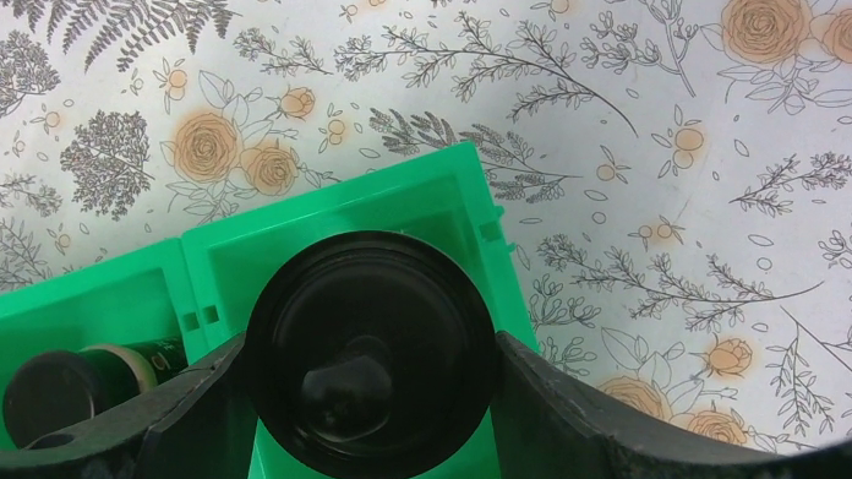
> How far should the jaws open to grab the black lid @ x=370, y=359? In cm, please. Round it. Tell me briefly.
Around 6 centimetres, I'd say.
> Find the depth of the green divided bin @ x=179, y=288. In cm, please. Round it. Answer in a sentence.
It's 21 centimetres away.
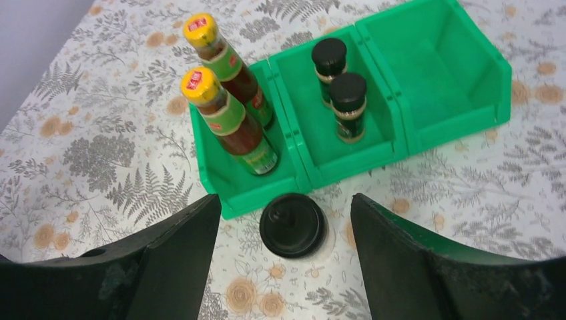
> How far should the jaws open to grab the black-capped jar @ x=348, y=87? In cm, please. Round it. Tell me briefly.
Around 4 centimetres, I'd say.
> Find the depth of the green divided bin @ x=444, y=69. In cm, please. Round it. Answer in a sentence.
It's 40 centimetres away.
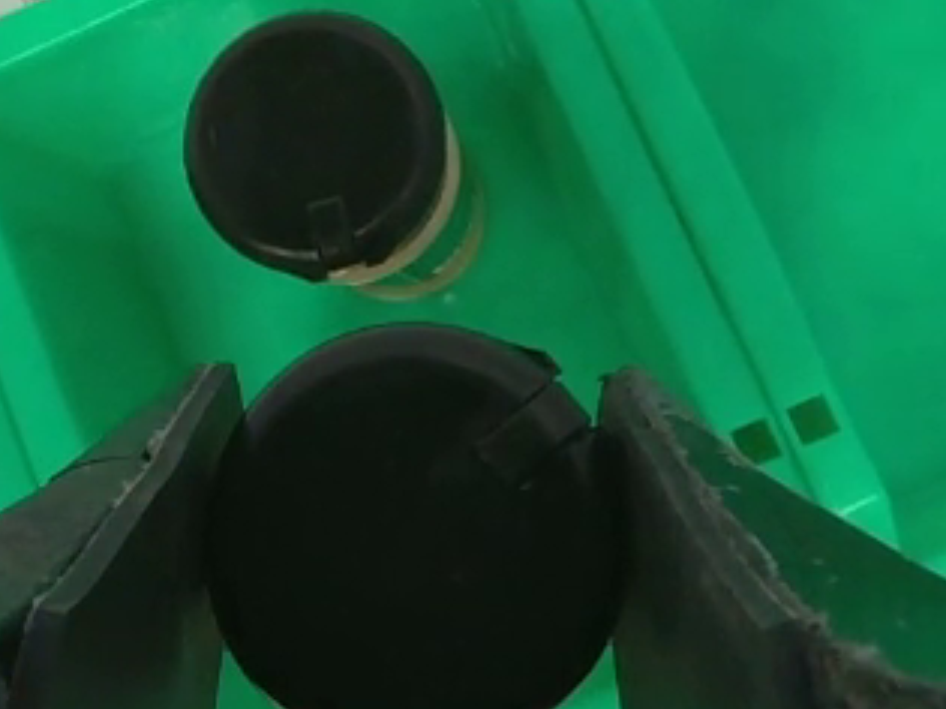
> Find the depth of the black lid @ x=319, y=121. In cm, please. Round it. Answer in a sentence.
It's 20 centimetres away.
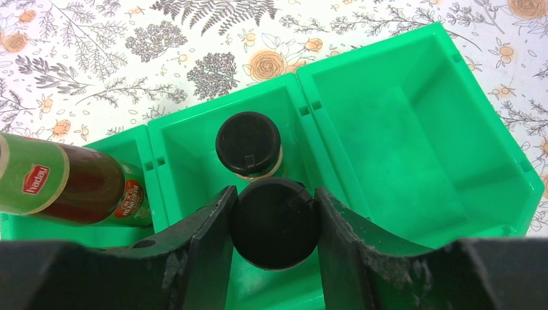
> Find the depth of the green divided bin @ x=438, y=177. In cm, please. Round it. Answer in a sentence.
It's 26 centimetres away.
